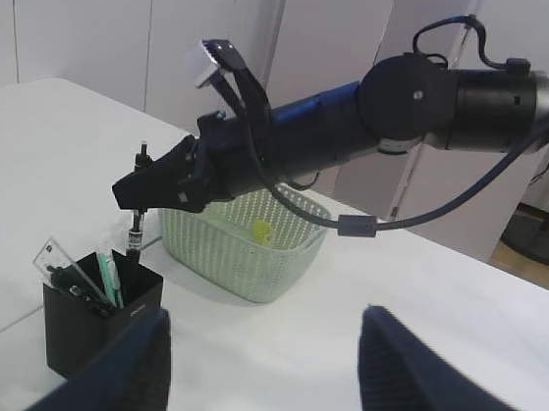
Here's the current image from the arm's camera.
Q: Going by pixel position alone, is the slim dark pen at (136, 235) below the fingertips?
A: No.
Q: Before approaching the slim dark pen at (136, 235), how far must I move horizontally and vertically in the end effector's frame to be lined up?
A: The sideways and vertical offset from the gripper's axis to the slim dark pen at (136, 235) is 4.7 inches to the left and 4.3 inches down.
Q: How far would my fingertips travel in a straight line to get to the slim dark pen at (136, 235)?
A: Right now, the slim dark pen at (136, 235) is 13.9 inches from the gripper tips.
